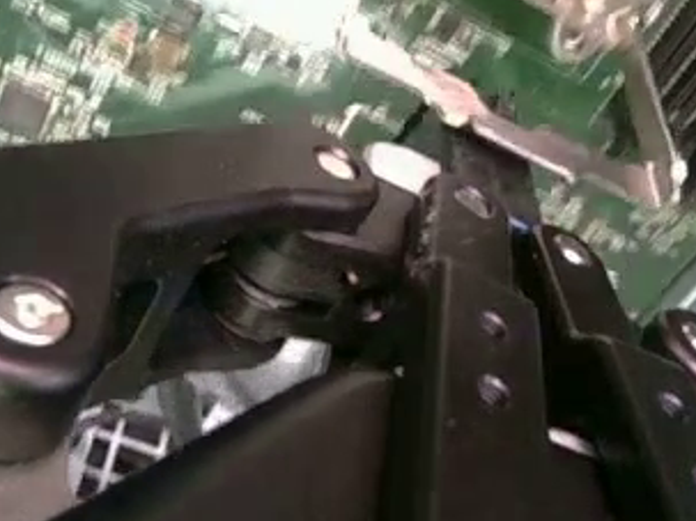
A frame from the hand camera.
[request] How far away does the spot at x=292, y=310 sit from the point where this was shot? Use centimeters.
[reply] 11.1 cm
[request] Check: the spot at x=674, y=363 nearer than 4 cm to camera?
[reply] nope
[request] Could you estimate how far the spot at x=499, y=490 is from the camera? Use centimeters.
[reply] 7.2 cm
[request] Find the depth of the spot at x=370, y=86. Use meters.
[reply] 0.202 m
